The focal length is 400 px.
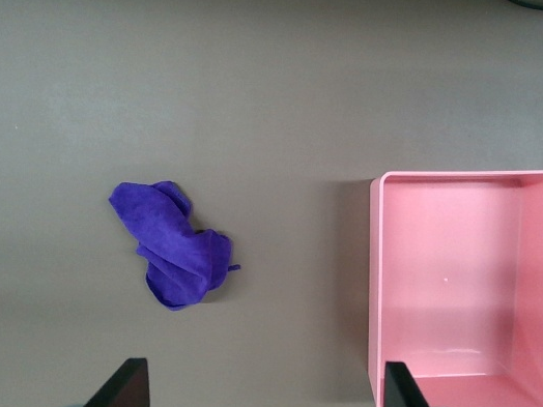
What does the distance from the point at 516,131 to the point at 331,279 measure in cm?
33.8

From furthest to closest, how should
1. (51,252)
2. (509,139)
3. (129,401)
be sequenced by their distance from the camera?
(51,252) > (509,139) > (129,401)

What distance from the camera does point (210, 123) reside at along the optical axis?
0.57 meters

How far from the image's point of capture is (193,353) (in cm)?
59.2

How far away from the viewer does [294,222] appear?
572mm

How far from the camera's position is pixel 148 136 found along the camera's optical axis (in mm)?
571

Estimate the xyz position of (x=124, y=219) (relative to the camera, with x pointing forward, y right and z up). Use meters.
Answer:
(0.544, -0.194, -0.021)

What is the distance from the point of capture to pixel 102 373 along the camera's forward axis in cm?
59.9

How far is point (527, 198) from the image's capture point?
1.782 ft

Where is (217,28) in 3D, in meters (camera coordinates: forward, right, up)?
(0.556, -0.073, 0.236)

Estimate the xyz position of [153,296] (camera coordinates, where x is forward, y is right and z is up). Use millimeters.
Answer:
(588, -171, -136)

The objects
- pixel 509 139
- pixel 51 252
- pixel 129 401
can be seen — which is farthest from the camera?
pixel 51 252

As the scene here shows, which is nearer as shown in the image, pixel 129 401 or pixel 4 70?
pixel 129 401

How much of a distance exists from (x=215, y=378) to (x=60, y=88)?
1.528ft

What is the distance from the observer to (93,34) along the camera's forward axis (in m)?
0.56

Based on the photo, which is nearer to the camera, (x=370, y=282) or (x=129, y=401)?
(x=129, y=401)

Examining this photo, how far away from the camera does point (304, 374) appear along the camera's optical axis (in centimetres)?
58.7

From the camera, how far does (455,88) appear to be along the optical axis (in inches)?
21.60

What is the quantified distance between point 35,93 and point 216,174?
267 millimetres

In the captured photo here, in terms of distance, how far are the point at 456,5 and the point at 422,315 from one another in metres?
0.44

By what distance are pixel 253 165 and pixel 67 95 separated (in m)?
0.27

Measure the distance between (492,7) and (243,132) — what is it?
1.253 ft

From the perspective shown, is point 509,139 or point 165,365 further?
point 165,365
